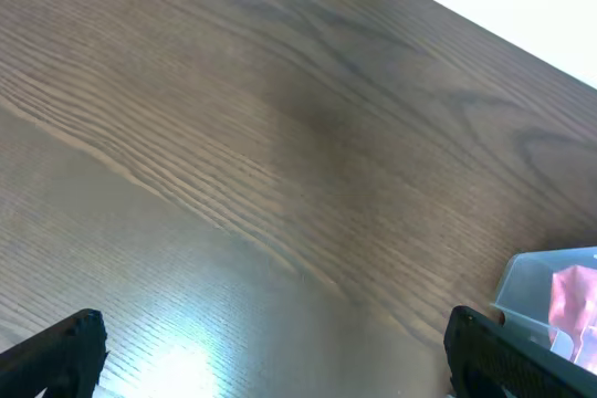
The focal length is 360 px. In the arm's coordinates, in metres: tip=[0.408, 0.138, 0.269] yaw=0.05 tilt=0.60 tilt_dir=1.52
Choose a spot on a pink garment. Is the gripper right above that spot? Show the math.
Pink garment: pixel (580, 311)
Where the gripper would land: (246, 270)
Offset right in the picture ≈ 0.295 m
Offset up in the picture ≈ -0.030 m
Picture right, in the arm's axes = (cos(yaw), sin(yaw)) = (cos(0.05), sin(0.05)) = (0.999, 0.050)
Picture up, in the arm's axes = (-sin(yaw), cos(yaw)) = (-0.050, 0.999)
Move = offset right * picture right + offset up * picture up = 0.295 * (0.999, 0.050) + (-0.030) * (-0.050, 0.999) = (0.296, -0.015) m
Goal = tip + move = (0.408, 0.138) + (0.296, -0.015) = (0.704, 0.123) m
Length of the move = sqrt(0.296^2 + (-0.015)^2) = 0.296 m
Lined up (within 0.02 m)? 0.296 >= 0.02, so no
